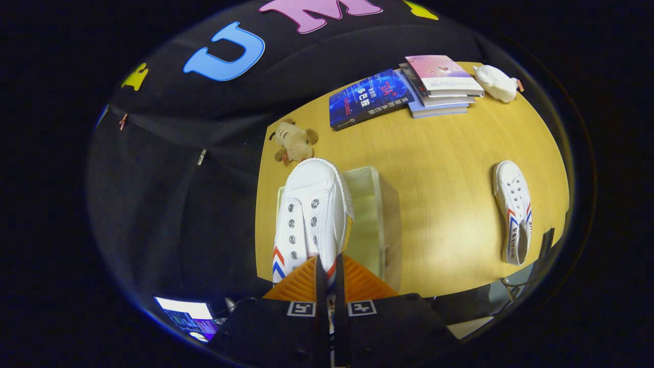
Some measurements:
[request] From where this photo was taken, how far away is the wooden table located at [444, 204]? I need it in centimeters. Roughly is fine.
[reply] I'd say 30 cm.
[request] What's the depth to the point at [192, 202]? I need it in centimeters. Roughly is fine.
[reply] Close to 71 cm.
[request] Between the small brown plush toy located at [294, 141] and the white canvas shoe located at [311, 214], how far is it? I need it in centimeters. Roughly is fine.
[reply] It comes to 45 cm.
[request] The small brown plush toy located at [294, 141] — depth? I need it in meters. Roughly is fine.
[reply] Estimated at 0.53 m.
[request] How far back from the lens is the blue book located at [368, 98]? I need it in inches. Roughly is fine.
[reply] It's 16 in away.
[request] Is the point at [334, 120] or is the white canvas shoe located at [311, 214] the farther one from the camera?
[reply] The farther one is the point at [334, 120].
